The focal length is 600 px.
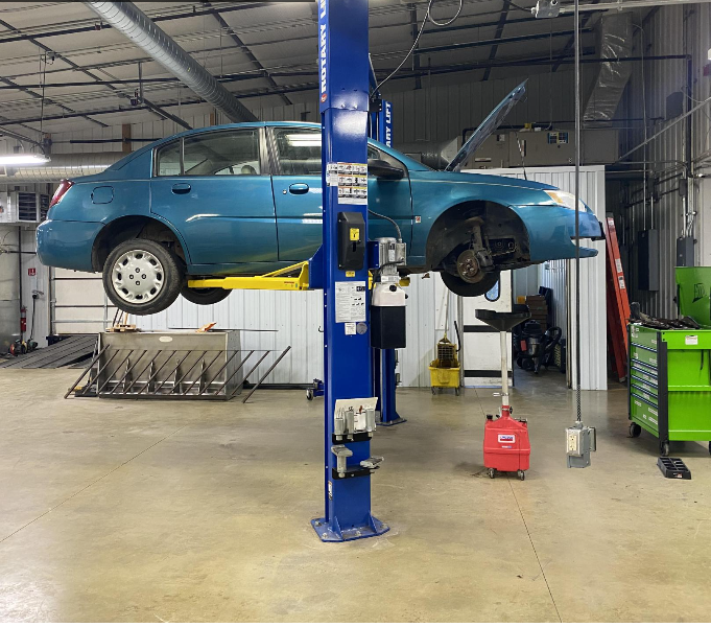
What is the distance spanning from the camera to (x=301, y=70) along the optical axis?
10242 millimetres

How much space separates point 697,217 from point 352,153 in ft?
20.9

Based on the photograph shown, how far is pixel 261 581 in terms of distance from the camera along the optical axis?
116 inches

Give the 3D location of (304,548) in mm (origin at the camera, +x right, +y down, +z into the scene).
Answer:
(-288, 1318, 3369)

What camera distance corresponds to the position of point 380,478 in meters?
4.66

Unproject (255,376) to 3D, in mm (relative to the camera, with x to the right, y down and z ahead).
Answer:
(-1553, 979, 9281)

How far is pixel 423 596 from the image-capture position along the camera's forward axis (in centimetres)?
277

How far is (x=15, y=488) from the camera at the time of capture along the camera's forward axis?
452 centimetres

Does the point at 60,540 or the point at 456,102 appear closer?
the point at 60,540

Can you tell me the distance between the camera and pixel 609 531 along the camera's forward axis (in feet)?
11.6

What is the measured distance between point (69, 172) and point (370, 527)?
9304 mm

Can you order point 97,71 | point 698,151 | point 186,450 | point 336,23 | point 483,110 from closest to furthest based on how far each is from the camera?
point 336,23
point 186,450
point 698,151
point 97,71
point 483,110

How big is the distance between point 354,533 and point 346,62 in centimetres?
277

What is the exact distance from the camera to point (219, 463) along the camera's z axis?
203 inches

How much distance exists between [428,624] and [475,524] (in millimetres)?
1259

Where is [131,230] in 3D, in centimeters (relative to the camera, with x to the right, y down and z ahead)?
(-165, -61, 439)

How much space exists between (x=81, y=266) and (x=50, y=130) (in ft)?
34.2

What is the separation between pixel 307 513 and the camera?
12.9 ft

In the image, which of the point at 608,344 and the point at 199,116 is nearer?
the point at 608,344

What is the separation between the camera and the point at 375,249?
12.0 ft

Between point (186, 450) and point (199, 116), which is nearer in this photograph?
point (186, 450)

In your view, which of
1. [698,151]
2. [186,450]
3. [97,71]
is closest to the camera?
[186,450]

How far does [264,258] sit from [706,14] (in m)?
7.25
